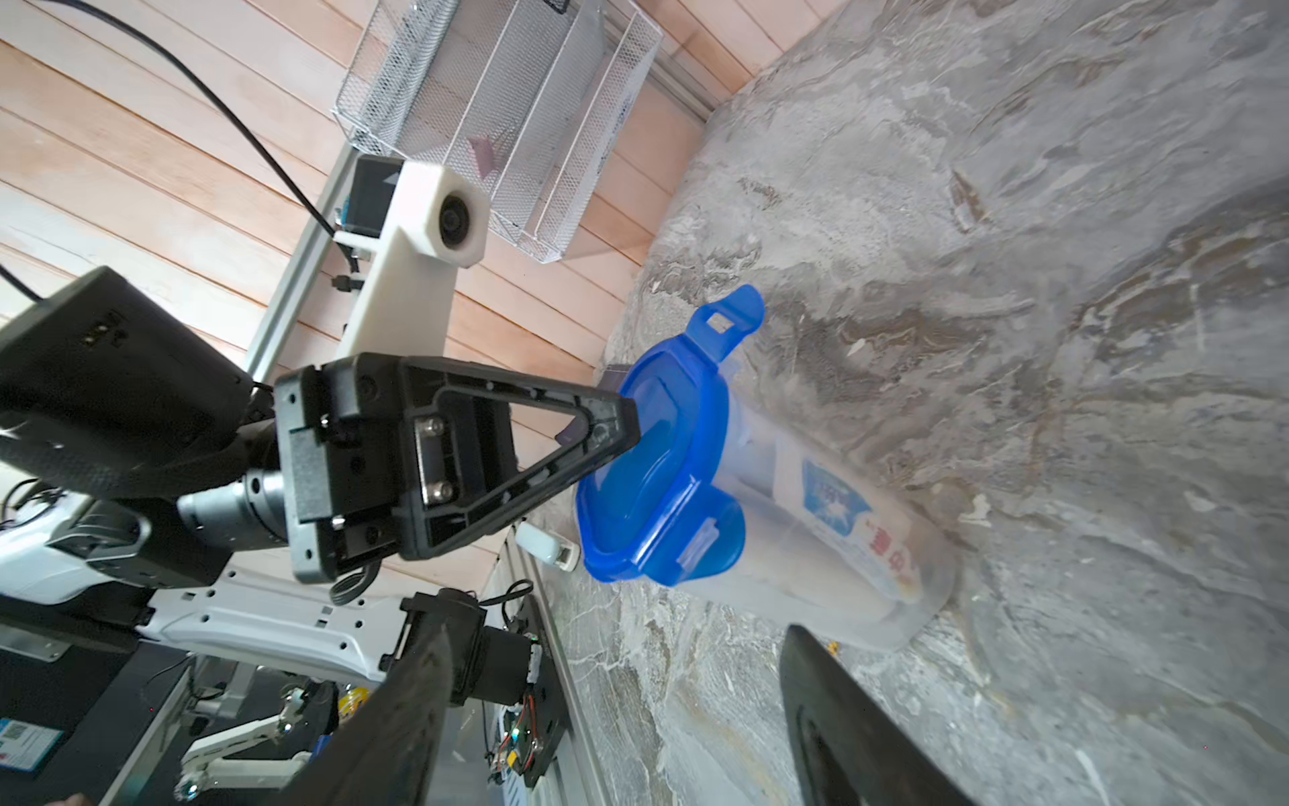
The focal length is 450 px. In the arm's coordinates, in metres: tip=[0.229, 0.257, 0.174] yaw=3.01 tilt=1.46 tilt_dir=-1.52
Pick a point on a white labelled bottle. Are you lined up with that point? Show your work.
White labelled bottle: at (832, 505)
Where the gripper would land, going straight down: (1032, 783)
Error right in the image ≈ 0.013 m (as if seen from straight overhead; perspective puts the point's pixel left of the landing spot)
Error up in the image ≈ 0.064 m
Image right, in the arm's axes = (cos(yaw), sin(yaw)) = (cos(3.01), sin(3.01)) = (-0.991, 0.131)
Image up, in the arm's axes = (-sin(yaw), cos(yaw)) = (-0.131, -0.991)
Move = error right * image right + error up * image up = 0.013 * (-0.991, 0.131) + 0.064 * (-0.131, -0.991) = (-0.021, -0.062) m
Goal = tip + move = (0.229, 0.257) + (-0.021, -0.062) = (0.208, 0.195) m
Distance to move = sqrt((-0.021)^2 + (-0.062)^2) = 0.065 m
Lined up (within 0.02 m)? 0.065 >= 0.02, so no
